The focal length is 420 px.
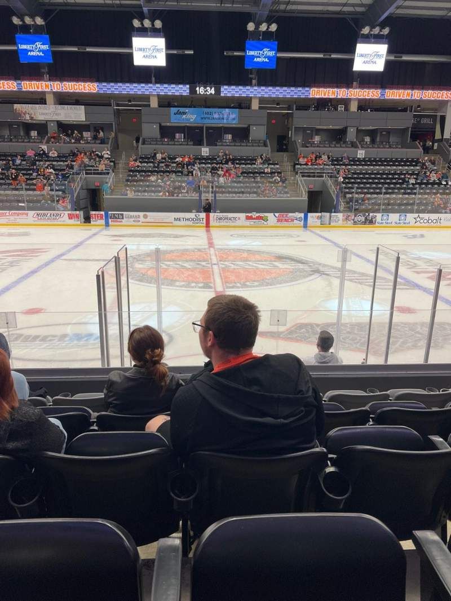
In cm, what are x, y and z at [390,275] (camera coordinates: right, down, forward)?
(236, -36, 602)

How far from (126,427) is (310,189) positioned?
23.4 meters

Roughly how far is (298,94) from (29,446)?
3133cm

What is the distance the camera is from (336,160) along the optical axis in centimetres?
2827

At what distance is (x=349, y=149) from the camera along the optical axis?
29531 mm

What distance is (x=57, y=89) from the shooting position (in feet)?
89.9

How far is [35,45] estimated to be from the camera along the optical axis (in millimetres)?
24766

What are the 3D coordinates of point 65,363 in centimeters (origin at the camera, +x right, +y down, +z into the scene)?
(-153, 61, 404)

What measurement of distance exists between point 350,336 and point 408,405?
2029 mm

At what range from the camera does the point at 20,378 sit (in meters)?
2.54

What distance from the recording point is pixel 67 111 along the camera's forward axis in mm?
28797

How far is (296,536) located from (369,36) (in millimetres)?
33618

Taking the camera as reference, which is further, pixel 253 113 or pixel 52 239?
pixel 253 113

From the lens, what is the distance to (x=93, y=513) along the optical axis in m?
1.56

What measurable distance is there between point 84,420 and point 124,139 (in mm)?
33745

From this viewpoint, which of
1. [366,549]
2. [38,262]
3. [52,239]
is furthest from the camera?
[52,239]

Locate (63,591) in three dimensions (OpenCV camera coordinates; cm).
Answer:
(-41, 74, 107)

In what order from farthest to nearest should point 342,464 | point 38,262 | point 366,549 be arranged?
point 38,262
point 342,464
point 366,549

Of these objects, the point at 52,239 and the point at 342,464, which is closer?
the point at 342,464

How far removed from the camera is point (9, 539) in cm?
103

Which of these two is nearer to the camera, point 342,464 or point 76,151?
point 342,464

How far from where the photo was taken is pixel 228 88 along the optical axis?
2819 centimetres

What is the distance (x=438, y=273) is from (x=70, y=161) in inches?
1017
